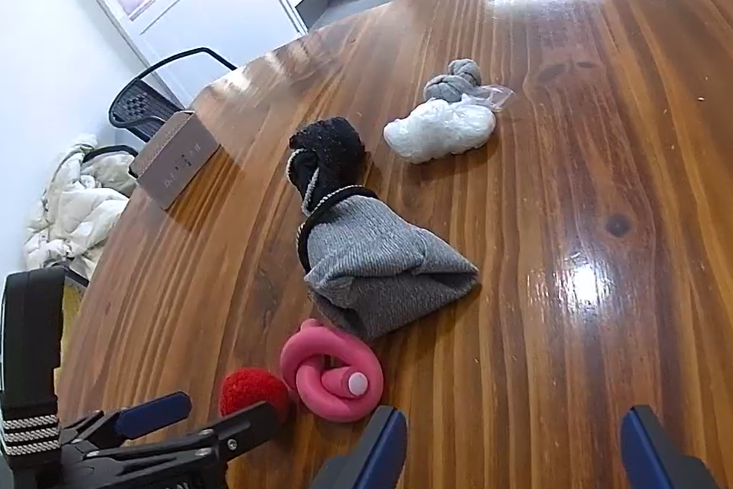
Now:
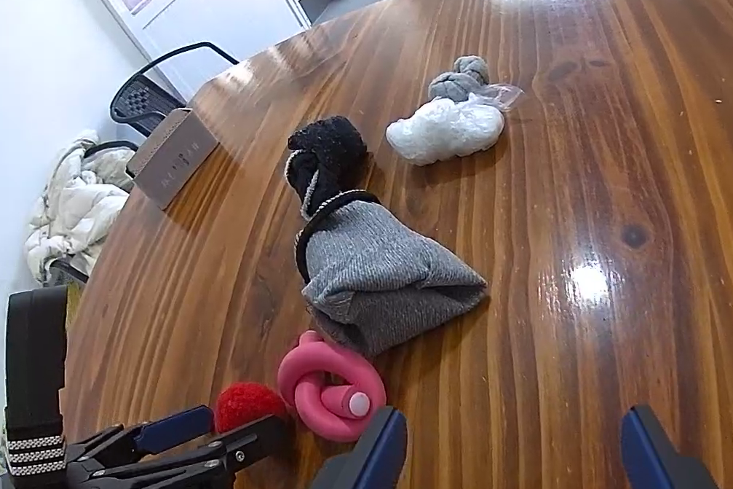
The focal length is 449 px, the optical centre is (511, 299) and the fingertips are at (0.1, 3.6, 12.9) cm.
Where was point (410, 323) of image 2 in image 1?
[406, 308]
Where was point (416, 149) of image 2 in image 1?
[412, 147]
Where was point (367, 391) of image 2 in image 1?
[365, 372]
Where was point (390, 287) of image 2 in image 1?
[387, 273]
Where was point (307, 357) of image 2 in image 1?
[308, 341]
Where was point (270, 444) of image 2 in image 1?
[264, 433]
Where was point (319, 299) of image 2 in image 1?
[321, 285]
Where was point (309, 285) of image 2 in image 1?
[311, 272]
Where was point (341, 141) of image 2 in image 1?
[340, 140]
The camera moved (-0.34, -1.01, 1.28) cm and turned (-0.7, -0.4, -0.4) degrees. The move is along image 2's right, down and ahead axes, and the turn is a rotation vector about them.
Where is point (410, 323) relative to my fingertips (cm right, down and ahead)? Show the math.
In image 1: (406, 308)
Lens distortion: small
Corrected for the turn = (406, 308) rotated by (0.7, 0.4, 0.4) degrees = (409, 302)
Disparity in y = 302 − 323 = -21 px
Pixels from centre = 302 − 299 = 3 px
Depth = (focal length × move down − pixels from centre × move ahead) / disparity = (449 × (-1.01) − 3 × 1.28) / (-21) = (-453.49 − 3.84) / (-21) = -457.33 / (-21) = 21.8 cm
Right of the camera = (x − centre x) × depth / focal length = (410 − 511) × 21.8 / 449 = -4.9 cm
Down from the camera = (y − centre y) × depth / focal length = (323 − 299) × 21.8 / 449 = 1.2 cm
Offset = (right, down, depth) − fingertips = (-4.9, 1.2, 21.8) − (0.1, 3.6, 12.9) = (-5.0, -2.4, 8.9) cm
If I closed now, would that point be between the fingertips? no
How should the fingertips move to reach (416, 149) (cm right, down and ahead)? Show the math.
In image 1: (412, 147)
Lens distortion: small
Corrected for the turn = (412, 147) rotated by (0.7, 0.4, 0.4) degrees = (416, 140)
Disparity in y = 140 − 149 = -9 px, too small to triangulate
Depth ≈ 27.7 cm
Right of the camera ≈ -6.2 cm
Down from the camera ≈ -9.8 cm
Offset = (right, down, depth) − fingertips = (-6.2, -9.8, 27.7) − (0.1, 3.6, 12.9) = (-6.3, -13.4, 14.8) cm
If I closed now, would that point be between the fingertips? no
